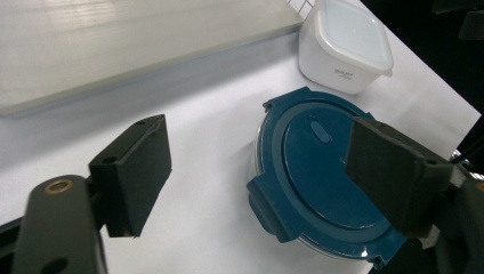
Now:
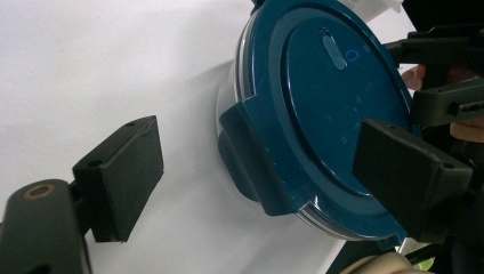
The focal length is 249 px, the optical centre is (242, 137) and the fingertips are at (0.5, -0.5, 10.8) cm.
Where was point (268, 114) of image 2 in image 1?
[272, 183]
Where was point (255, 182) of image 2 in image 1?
[270, 222]
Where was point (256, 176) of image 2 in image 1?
[269, 219]
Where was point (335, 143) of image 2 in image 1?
[321, 196]
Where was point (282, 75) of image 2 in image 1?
[282, 156]
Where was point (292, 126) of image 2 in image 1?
[291, 188]
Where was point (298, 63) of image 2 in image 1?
[292, 146]
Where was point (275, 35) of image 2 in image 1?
[276, 130]
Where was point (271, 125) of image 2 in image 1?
[274, 188]
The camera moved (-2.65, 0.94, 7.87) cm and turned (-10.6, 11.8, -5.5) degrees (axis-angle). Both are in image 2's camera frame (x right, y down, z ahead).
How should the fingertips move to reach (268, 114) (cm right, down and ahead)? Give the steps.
Match in image 1: (272, 183)
Lens distortion: small
Without the rotation = (272, 183) rotated by (10.6, -11.8, 5.5) degrees = (218, 136)
Parallax in x = 218 - 268 = -50 px
Pixels from centre = 218 - 242 = -24 px
Depth = (focal length * move right - pixels from centre * move ahead) / parallax = (249 * (-2.65) - (-24) * 7.87) / (-50) = (-659.85 - (-188.88)) / (-50) = -470.97 / (-50) = 9.4 cm
Right of the camera = (x - centre x) * depth / focal length = (268 - 242) * 9.4 / 249 = 1.0 cm
Down from the camera = (y - centre y) * depth / focal length = (114 - 137) * 9.4 / 249 = -0.9 cm
Offset = (right, down, depth) - fingertips = (1.0, -0.9, 9.4) - (0.5, -0.5, 10.8) = (0.5, -0.4, -1.4) cm
Would closing now pinch that exact spot? yes
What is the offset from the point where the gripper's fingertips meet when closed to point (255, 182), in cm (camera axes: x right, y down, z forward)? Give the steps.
Match in image 1: (270, 222)
Lens distortion: small
Without the rotation = (270, 222) rotated by (10.6, -11.8, 5.5) degrees = (213, 173)
Parallax in x = 213 - 255 = -42 px
Pixels from centre = 213 - 242 = -29 px
Depth = (focal length * move right - pixels from centre * move ahead) / parallax = (249 * (-2.65) - (-29) * 7.87) / (-42) = (-659.85 - (-228.23)) / (-42) = -431.62 / (-42) = 10.3 cm
Right of the camera = (x - centre x) * depth / focal length = (255 - 242) * 10.3 / 249 = 0.5 cm
Down from the camera = (y - centre y) * depth / focal length = (182 - 137) * 10.3 / 249 = 1.9 cm
Offset = (right, down, depth) - fingertips = (0.5, 1.9, 10.3) - (0.5, -0.5, 10.8) = (0.0, 2.4, -0.5) cm
Would closing now pinch that exact spot? no
